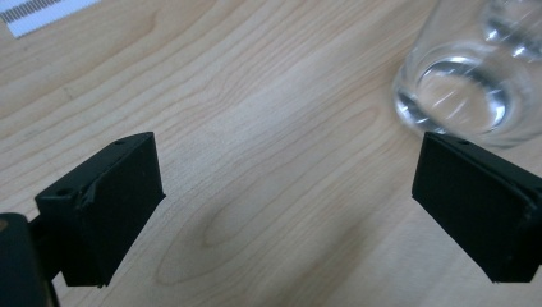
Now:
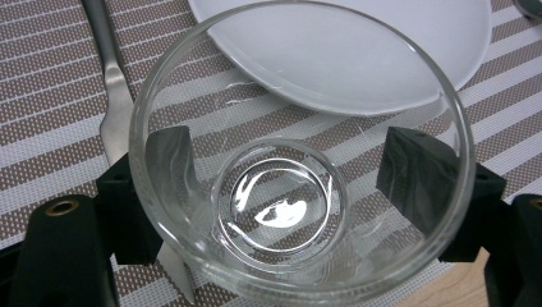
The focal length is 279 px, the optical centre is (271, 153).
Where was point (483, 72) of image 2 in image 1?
out of view
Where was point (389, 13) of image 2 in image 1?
out of view
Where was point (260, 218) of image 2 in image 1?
out of view
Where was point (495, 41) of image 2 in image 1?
out of view
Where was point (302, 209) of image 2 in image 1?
out of view
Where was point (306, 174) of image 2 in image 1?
out of view
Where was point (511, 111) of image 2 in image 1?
out of view
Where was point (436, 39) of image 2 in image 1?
out of view
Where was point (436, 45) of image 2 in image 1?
out of view
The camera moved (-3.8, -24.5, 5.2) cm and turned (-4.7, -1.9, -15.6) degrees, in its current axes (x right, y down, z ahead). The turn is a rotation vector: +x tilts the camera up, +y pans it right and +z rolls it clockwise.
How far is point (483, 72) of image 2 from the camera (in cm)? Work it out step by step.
Same point in image 1: out of view, so can't triangulate
Depth by eye ~ 18.6 cm
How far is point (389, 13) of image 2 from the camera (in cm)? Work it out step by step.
Same point in image 1: out of view, so can't triangulate
Depth by eye ~ 18.8 cm
